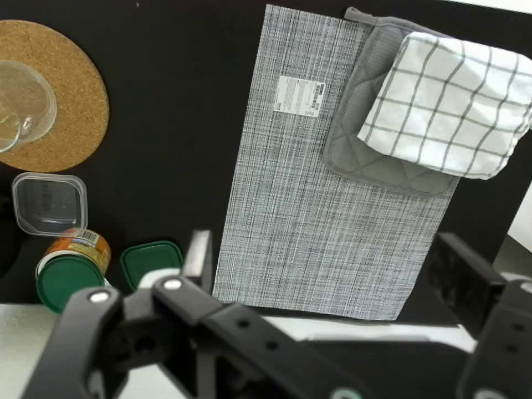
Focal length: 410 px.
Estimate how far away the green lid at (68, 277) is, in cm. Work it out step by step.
Physical size ≈ 8.8 cm
Endpoints: (39, 296), (92, 262)
Apparent size = sqrt((92 - 39)^2 + (296 - 262)^2) = 63 px
Depth = focal length * physical size / apparent size = 410 * 8.8 / 63 = 57.3 cm
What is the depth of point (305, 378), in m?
0.073
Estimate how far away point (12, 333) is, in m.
0.580
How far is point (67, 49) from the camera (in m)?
0.471
